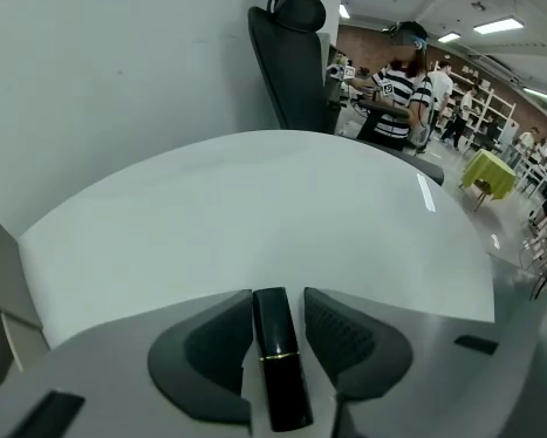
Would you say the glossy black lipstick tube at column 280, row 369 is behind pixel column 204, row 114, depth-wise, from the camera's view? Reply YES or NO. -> NO
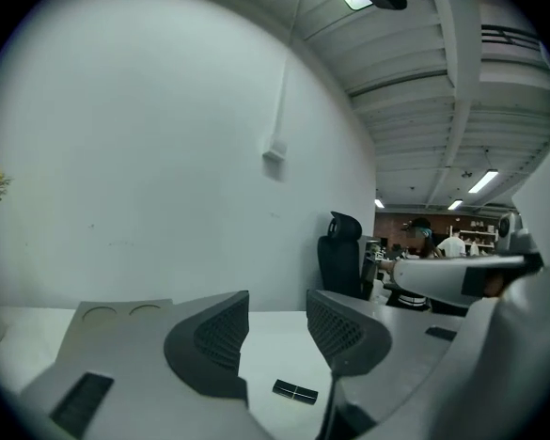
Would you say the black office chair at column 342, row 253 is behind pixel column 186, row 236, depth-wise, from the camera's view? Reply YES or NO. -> YES
